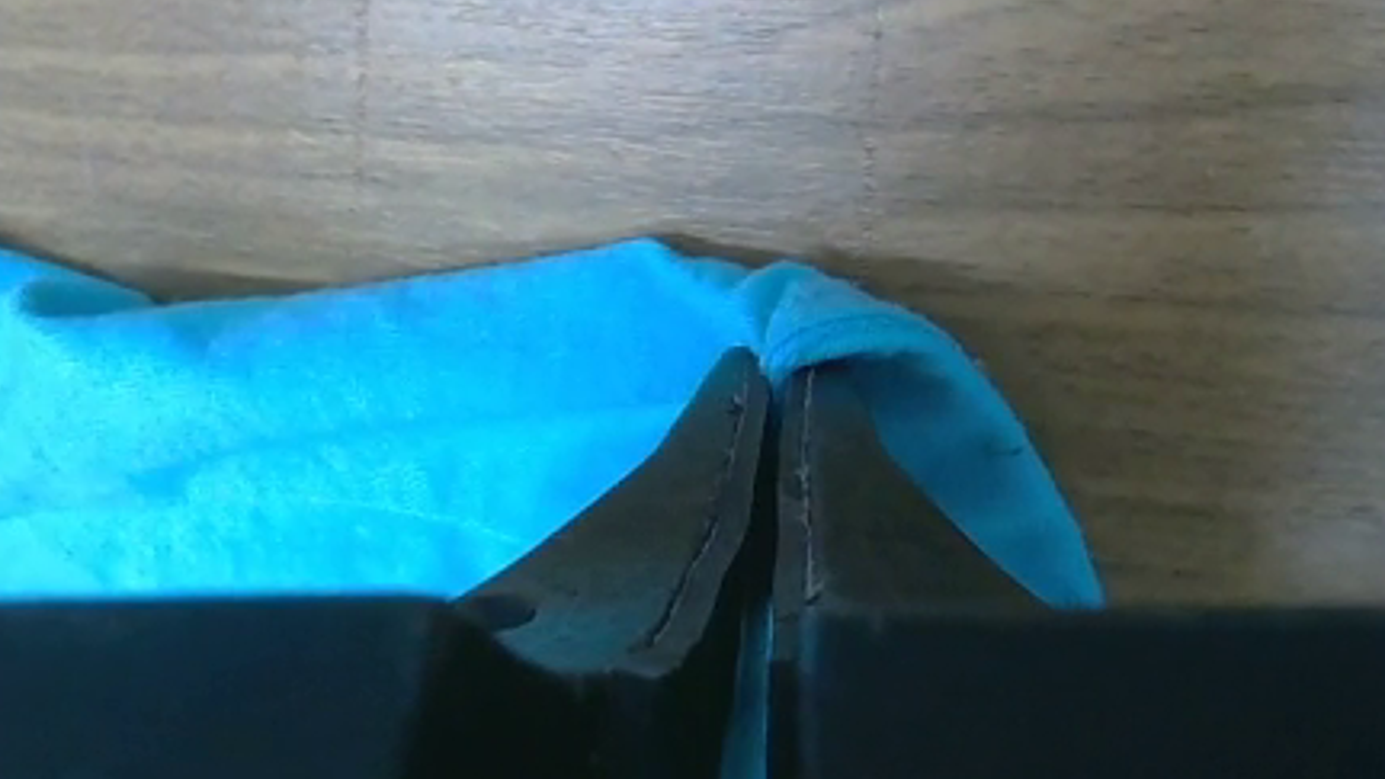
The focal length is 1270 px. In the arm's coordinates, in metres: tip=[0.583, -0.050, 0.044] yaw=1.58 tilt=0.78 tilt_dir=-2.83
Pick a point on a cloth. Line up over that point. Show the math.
Cloth: at (24, 431)
Where the gripper would land: (803, 357)
Error right in the image: about -0.117 m
Error up in the image: about -0.016 m
Image right, in the arm's axes = (cos(yaw), sin(yaw)) = (cos(1.58), sin(1.58)) = (-0.009, 1.000)
Image up, in the arm's axes = (-sin(yaw), cos(yaw)) = (-1.000, -0.009)
Move = error right * image right + error up * image up = -0.117 * (-0.009, 1.000) + (-0.016) * (-1.000, -0.009) = (0.017, -0.117) m
Target = tip + move = (0.583, -0.050) + (0.017, -0.117) = (0.600, -0.167) m
Distance to move = sqrt(0.017^2 + (-0.117)^2) = 0.118 m
Lined up already (within 0.02 m)? 0.118 >= 0.02, so no
